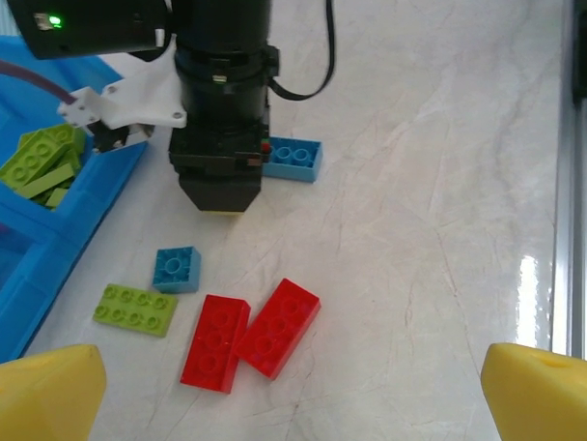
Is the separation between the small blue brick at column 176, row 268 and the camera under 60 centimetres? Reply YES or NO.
YES
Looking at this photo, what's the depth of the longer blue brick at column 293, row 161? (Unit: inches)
About 13.4 inches
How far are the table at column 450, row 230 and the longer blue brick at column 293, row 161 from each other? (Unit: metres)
About 0.144 metres
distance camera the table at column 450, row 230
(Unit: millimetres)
About 306 millimetres
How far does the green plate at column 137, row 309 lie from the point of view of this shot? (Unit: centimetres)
About 30.1 centimetres
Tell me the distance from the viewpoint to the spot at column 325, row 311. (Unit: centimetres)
About 28.7 centimetres
